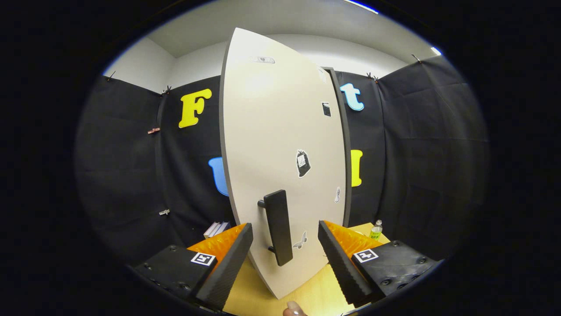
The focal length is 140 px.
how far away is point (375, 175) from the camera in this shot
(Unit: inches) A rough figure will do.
Looks like 40 in.

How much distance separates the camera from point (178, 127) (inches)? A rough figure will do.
That's 34 in.

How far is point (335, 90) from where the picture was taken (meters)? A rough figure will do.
About 0.41 m.

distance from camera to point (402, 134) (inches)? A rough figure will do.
Looks like 32 in.

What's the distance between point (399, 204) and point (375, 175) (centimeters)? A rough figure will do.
About 36 cm, straight-line.

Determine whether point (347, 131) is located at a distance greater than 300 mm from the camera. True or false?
True

